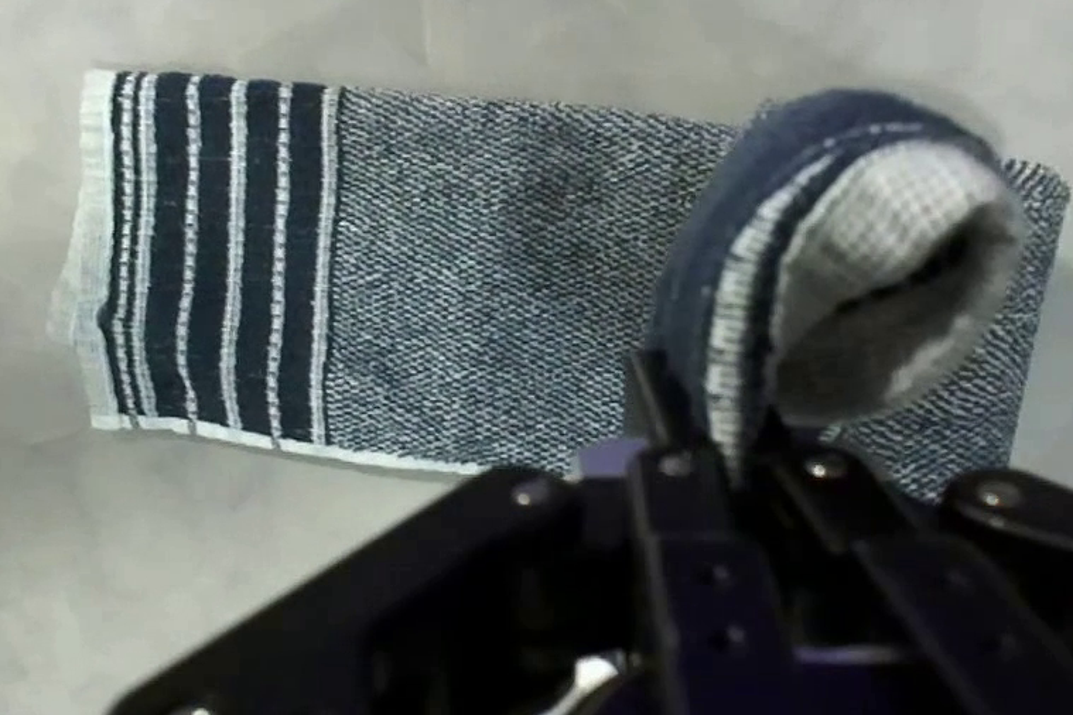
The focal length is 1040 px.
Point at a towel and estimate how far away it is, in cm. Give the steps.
Pixel: (494, 276)
Edges: (69, 250), (1040, 304)
Size in the image = √((1040 - 69)² + (304 - 250)²) = 973 px
Physical size ≈ 39.4 cm
Distance from the camera = focal length × physical size / size in the image = 1040 × 39.4 / 973 = 42.1 cm
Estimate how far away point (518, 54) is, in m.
0.418
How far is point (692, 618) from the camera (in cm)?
9.2
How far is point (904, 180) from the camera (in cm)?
14.0
